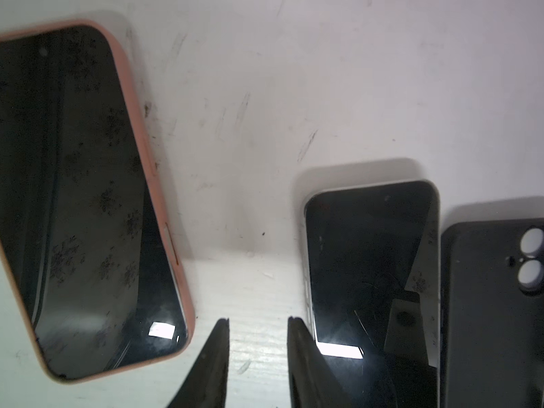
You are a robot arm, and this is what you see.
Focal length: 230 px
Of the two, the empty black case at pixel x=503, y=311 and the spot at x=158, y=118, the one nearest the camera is the spot at x=158, y=118.
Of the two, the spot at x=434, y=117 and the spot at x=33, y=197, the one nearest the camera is the spot at x=33, y=197.
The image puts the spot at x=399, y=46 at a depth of 4.8 inches.
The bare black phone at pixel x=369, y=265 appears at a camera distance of 4.8 inches.
